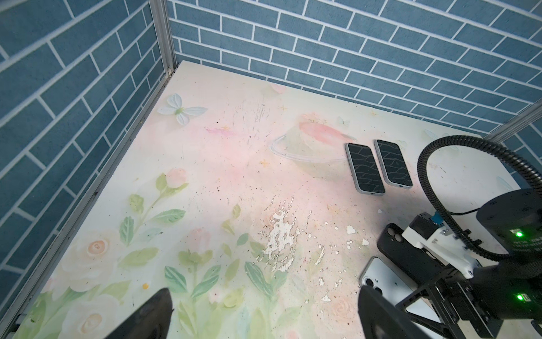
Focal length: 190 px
Operator: Please report the distance between the lens and the point at (481, 213).
Robot: 21.3 centimetres.
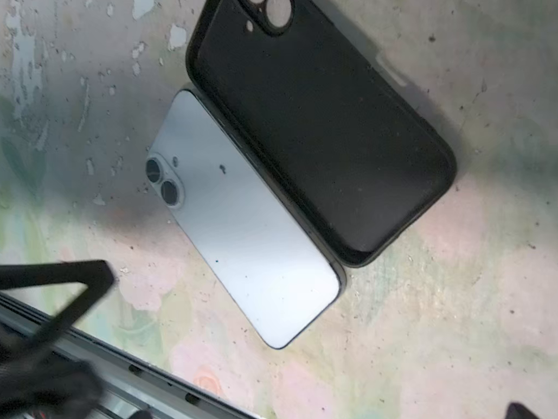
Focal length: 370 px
Operator: Please report the distance between the lens and the point at (296, 186).
Robot: 20.0 centimetres.
